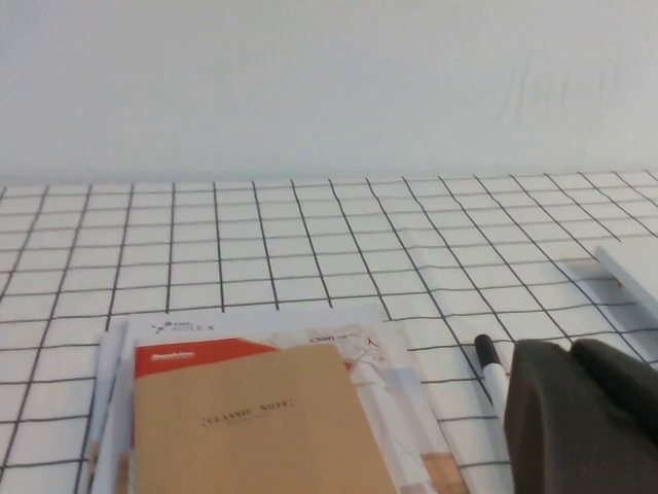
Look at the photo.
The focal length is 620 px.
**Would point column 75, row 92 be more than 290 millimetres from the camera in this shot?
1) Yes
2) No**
1) Yes

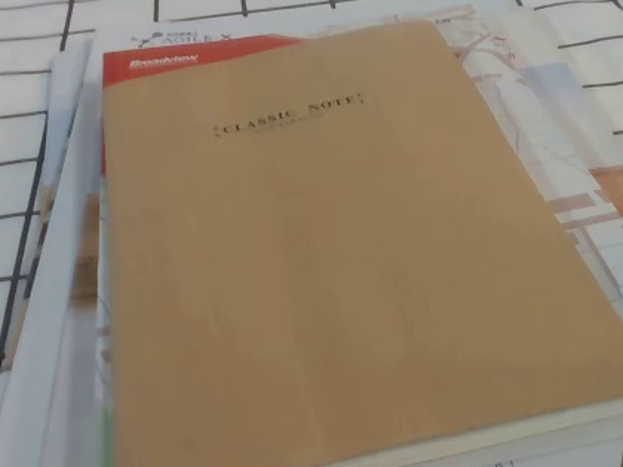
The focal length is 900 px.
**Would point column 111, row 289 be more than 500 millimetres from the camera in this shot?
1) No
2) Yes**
1) No

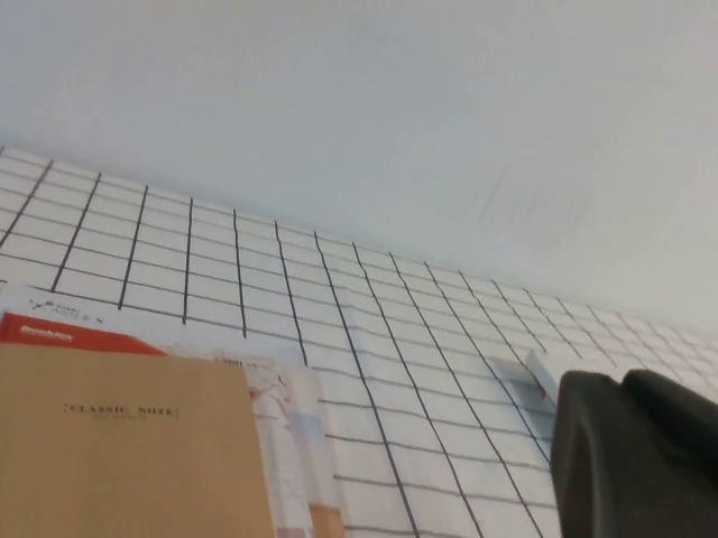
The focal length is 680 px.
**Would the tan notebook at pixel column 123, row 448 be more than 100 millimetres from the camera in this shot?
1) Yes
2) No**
1) Yes

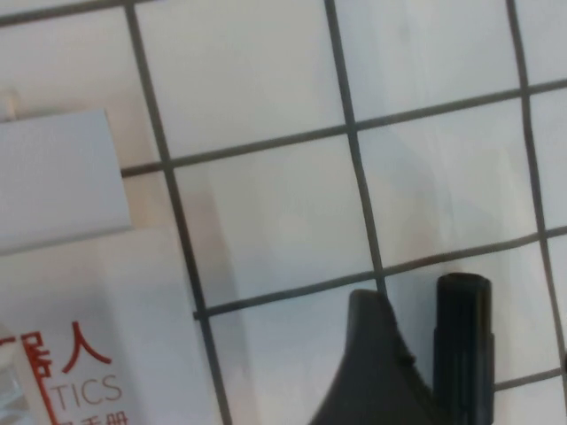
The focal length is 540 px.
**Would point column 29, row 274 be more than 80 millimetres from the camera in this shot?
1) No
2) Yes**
2) Yes

